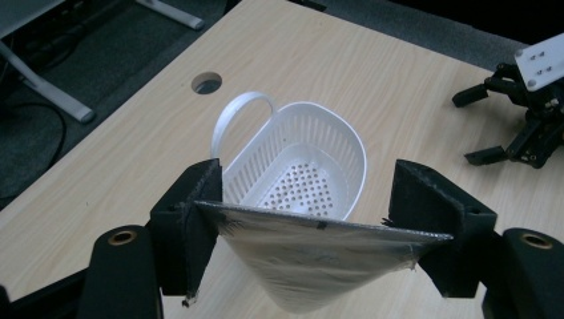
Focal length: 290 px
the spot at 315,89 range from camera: 44 cm.
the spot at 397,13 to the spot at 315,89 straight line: 128 cm.
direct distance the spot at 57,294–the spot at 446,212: 9 cm.
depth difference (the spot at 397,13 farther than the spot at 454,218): 137 cm.
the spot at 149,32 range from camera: 155 cm.
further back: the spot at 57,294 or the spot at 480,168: The spot at 480,168.
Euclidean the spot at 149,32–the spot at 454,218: 180 cm.
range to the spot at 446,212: 7 cm.
